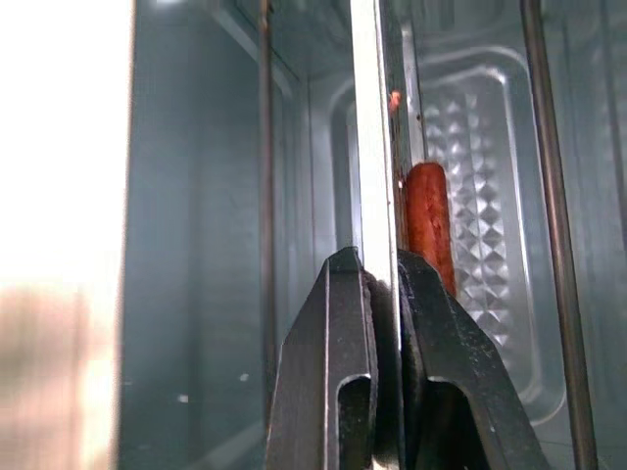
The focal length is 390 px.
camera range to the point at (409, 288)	7.0 cm
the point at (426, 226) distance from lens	12.8 cm
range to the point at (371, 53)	8.5 cm
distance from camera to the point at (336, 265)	7.7 cm
